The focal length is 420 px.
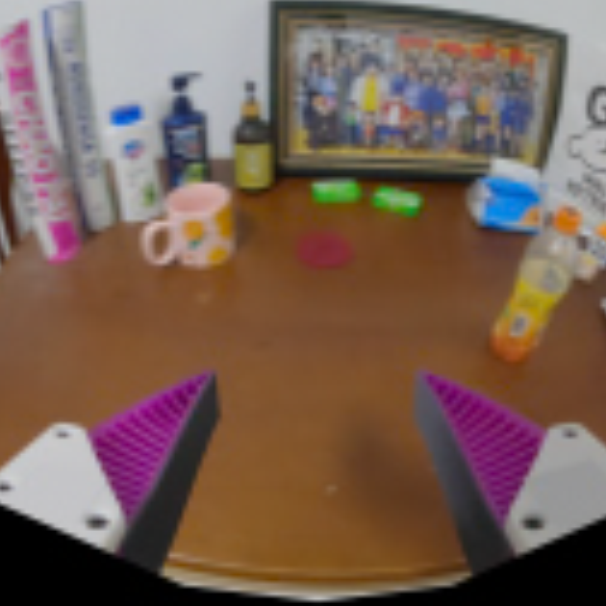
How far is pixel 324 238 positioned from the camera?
0.678m

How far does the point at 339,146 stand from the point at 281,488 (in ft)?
2.084

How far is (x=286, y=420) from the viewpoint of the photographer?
0.443 metres

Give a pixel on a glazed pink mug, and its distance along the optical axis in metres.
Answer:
[194, 228], 0.566 metres

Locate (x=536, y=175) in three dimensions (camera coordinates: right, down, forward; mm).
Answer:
(425, -214, 653)

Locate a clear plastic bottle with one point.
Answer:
[536, 286]

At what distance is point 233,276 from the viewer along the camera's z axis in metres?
0.611

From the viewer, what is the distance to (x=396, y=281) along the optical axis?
0.603 m

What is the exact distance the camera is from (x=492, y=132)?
2.464ft

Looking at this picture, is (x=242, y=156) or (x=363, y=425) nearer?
(x=363, y=425)

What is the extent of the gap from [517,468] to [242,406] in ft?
1.292

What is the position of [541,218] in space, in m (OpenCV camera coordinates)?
(0.437, -0.137, 0.673)

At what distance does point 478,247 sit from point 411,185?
0.225 metres

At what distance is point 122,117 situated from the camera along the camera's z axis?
1.860 ft

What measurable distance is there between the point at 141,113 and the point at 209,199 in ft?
0.609

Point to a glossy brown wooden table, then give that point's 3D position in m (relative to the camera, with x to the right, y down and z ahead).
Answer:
[262, 358], at (-0.049, 0.068, 0.504)

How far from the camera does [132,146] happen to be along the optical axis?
601mm

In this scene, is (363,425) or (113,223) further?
(113,223)

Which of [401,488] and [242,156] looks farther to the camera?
[242,156]

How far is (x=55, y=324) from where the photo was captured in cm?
52.3
